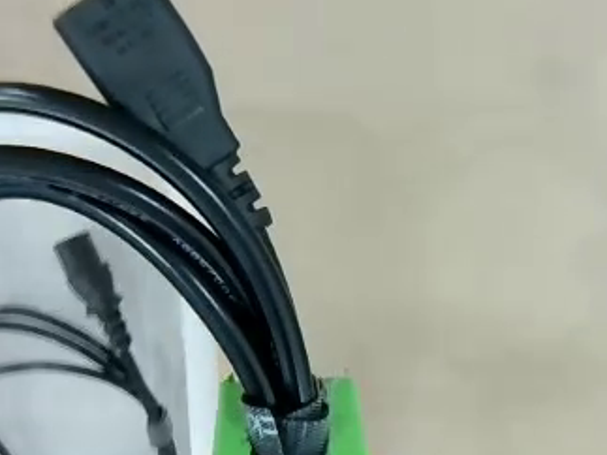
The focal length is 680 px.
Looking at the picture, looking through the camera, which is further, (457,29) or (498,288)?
(498,288)

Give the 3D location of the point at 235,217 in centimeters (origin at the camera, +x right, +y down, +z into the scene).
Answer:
(-1.3, -0.2, 12.6)

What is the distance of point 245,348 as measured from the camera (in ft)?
0.424

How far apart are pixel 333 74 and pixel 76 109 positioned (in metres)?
0.240

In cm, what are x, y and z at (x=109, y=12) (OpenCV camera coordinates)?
(-3.8, -4.2, 12.5)

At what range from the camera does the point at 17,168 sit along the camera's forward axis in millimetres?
123

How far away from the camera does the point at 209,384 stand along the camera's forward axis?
281 millimetres

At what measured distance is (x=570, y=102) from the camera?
34.7 centimetres

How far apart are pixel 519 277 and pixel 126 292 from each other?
0.216 m

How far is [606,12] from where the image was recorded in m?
0.337

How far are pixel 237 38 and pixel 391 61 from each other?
0.265 ft

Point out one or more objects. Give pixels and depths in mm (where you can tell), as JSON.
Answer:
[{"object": "thin cord", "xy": [42, 405]}, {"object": "chunky plug", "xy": [143, 42], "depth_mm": 127}, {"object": "held coil", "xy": [256, 258], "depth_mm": 127}]

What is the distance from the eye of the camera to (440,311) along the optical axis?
371mm

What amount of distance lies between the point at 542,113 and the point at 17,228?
0.293 m

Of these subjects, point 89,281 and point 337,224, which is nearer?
point 89,281

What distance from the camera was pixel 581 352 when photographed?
0.375 metres

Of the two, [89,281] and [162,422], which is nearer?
[89,281]

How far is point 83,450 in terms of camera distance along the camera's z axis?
382 millimetres
